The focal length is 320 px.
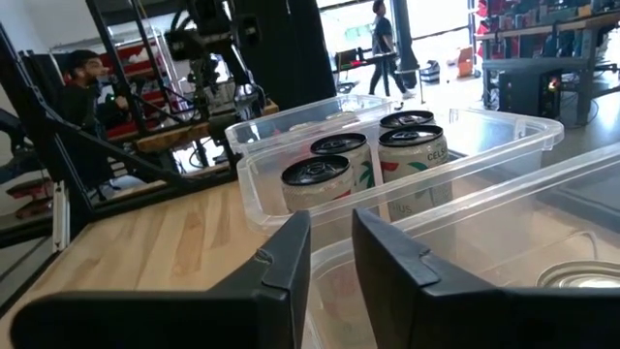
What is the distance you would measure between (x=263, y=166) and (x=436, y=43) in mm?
3972

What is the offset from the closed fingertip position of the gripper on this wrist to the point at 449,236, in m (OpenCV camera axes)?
(0.088, 0.025, 0.112)

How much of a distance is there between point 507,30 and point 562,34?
1.534 ft

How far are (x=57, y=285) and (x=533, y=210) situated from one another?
622 millimetres

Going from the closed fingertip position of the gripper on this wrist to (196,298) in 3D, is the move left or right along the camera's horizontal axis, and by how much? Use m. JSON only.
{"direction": "left", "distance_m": 0.023}

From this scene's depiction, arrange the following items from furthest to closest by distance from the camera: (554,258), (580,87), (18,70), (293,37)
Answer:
(580,87) > (293,37) > (18,70) > (554,258)

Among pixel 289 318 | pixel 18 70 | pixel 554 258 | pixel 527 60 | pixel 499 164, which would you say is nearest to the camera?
pixel 289 318

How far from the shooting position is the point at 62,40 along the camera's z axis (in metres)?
3.697

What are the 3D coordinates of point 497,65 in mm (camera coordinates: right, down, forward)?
(1730, -994, 2882)

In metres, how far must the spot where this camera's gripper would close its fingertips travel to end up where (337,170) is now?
0.121

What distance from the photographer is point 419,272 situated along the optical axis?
6.4 centimetres

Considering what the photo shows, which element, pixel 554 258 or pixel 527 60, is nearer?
pixel 554 258

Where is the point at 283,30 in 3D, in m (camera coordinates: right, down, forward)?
(-0.135, -0.734, 1.618)

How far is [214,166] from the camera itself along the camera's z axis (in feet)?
2.629

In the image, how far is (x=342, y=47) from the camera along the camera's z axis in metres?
3.843

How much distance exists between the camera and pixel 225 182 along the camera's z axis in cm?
74.2

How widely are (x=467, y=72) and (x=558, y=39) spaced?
1.183 metres

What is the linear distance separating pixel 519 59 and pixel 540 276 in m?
3.193

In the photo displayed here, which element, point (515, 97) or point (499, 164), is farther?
point (515, 97)

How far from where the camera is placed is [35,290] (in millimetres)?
472

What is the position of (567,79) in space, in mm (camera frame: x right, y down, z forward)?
(2071, -758, 2509)

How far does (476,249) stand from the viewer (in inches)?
9.93

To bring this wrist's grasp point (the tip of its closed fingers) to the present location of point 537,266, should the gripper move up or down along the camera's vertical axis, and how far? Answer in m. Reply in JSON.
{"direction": "down", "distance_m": 0.072}

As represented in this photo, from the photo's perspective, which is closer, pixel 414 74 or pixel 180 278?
pixel 180 278

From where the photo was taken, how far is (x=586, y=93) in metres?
2.424

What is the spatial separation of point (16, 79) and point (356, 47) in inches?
140.79

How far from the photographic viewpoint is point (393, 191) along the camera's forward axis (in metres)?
0.211
